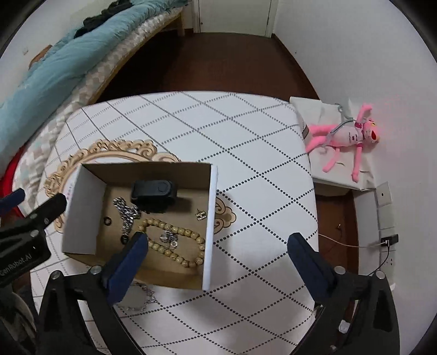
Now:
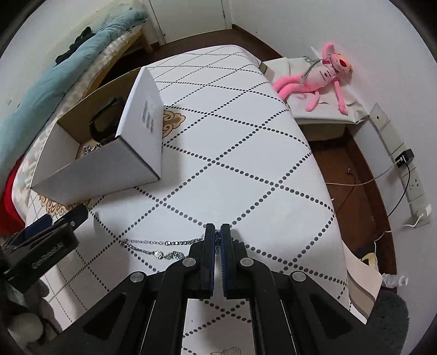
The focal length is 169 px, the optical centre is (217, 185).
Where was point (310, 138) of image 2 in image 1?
[316, 192]
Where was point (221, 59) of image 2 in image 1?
[277, 131]
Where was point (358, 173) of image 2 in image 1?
[346, 232]
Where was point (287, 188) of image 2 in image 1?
[292, 298]
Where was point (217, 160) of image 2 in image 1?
[256, 271]
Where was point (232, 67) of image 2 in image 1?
[287, 152]
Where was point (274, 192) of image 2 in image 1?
[284, 300]
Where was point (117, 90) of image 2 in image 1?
[171, 170]
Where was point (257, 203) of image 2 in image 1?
[272, 304]
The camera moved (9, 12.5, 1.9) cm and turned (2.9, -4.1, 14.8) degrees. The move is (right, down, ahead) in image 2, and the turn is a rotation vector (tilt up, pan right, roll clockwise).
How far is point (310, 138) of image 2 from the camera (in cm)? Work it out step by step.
In image 1: (316, 192)
Lens distortion: too large to triangulate
Depth ≈ 54.6 cm
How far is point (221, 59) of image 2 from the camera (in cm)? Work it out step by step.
In image 1: (277, 131)
Lens distortion: too large to triangulate
Depth ≈ 24.6 cm
